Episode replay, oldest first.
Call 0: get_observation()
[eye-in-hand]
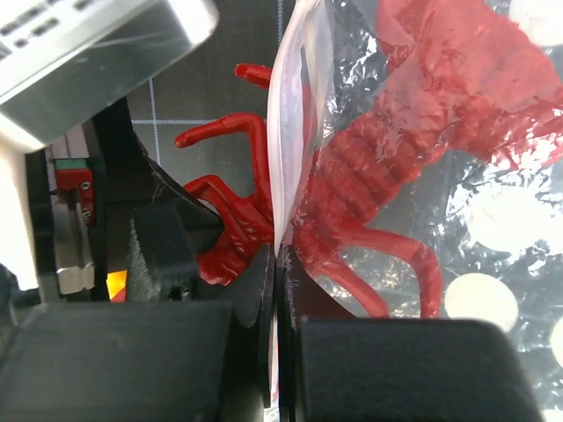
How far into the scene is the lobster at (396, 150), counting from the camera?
~0.180 meters.
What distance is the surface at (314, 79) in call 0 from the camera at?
~0.180 meters.
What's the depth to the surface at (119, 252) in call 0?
~0.153 meters.
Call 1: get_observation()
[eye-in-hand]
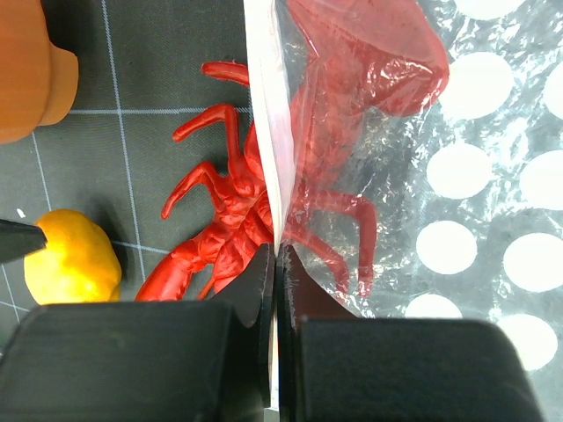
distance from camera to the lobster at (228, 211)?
~0.189 meters.
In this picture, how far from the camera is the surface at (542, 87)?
~0.153 meters.
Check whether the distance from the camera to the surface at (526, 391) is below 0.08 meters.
Yes.
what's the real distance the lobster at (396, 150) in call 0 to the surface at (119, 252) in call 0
~0.144 meters.
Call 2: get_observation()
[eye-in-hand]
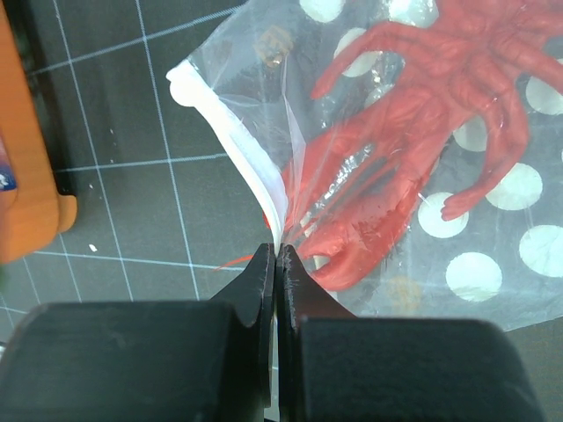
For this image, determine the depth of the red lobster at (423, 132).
~0.216 meters.
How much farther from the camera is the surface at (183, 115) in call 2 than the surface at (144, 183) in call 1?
0.044 meters.
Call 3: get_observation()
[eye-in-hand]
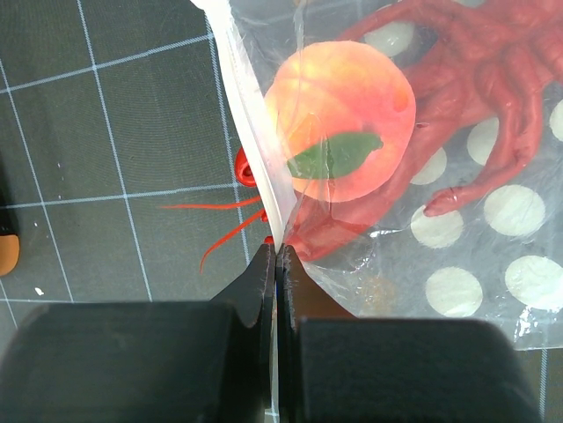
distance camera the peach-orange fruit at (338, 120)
~0.212 meters.
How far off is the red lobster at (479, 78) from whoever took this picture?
~0.201 meters.
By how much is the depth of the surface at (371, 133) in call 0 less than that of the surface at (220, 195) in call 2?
0.133 meters.
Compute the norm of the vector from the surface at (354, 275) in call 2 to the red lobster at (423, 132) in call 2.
~0.103 meters.
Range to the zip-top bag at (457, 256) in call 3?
~0.233 meters.
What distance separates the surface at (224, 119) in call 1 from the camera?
~0.200 meters.
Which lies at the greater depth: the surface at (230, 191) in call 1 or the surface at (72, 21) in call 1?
The surface at (72, 21) in call 1.
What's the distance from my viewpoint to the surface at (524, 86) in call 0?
~0.156 meters.
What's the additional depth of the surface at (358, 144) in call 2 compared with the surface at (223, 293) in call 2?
~0.141 meters.
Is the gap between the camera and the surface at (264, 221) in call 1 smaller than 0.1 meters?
No.
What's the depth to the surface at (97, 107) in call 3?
~0.289 meters.
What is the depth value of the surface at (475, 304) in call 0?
~0.191 meters.
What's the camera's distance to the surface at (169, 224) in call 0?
~0.079 meters.
